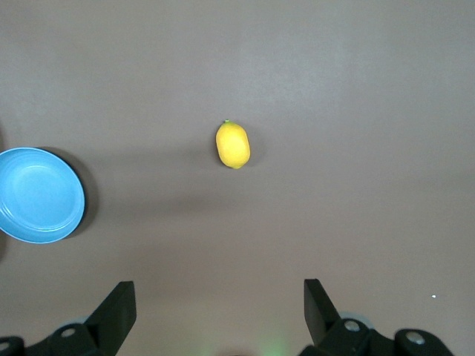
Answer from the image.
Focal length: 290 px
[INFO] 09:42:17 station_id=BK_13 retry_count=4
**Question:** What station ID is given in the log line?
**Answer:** BK_13

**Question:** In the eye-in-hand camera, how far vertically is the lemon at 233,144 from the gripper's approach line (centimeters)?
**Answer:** Up: 8 cm.

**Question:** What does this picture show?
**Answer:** A yellow lemon and a blue plate sit on a plain greyish surface, with two black gripper fingers at the bottom edge.

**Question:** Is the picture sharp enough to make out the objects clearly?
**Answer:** Yes, it's fairly sharp.

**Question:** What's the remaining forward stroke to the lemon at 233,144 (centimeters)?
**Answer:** 36 cm.

